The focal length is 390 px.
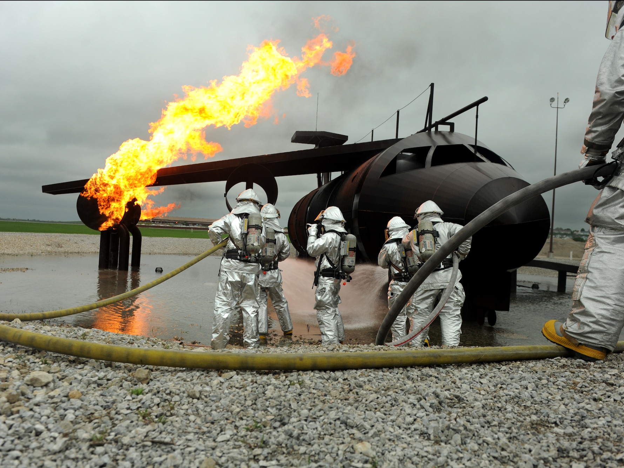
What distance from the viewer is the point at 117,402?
8.04 feet

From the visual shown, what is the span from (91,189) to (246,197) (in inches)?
402

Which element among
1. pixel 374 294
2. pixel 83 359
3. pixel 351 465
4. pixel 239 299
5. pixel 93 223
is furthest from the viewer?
pixel 93 223

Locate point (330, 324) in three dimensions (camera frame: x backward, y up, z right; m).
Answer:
(-6.15, -1.43, 0.29)

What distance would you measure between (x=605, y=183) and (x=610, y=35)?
1471 mm

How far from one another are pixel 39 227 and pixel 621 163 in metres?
70.4

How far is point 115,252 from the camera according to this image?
48.7 feet

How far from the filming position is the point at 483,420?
2.41 m

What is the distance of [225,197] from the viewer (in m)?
10.1

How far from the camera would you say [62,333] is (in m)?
4.21

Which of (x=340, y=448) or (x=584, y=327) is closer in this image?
(x=340, y=448)

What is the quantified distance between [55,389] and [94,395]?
0.29 meters

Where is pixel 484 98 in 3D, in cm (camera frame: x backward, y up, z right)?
(-692, 239, 302)

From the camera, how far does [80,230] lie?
57411mm

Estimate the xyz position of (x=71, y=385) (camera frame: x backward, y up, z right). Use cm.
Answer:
(-263, -104, -166)

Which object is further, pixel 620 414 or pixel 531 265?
pixel 531 265

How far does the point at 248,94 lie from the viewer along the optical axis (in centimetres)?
1125

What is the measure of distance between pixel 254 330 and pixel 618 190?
453 cm

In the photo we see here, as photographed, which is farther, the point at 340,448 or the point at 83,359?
the point at 83,359

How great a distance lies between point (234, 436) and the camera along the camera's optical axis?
2181mm

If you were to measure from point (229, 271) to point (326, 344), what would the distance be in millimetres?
1975

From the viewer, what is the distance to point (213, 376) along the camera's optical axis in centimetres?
287

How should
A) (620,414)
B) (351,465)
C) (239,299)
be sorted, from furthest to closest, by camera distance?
1. (239,299)
2. (620,414)
3. (351,465)
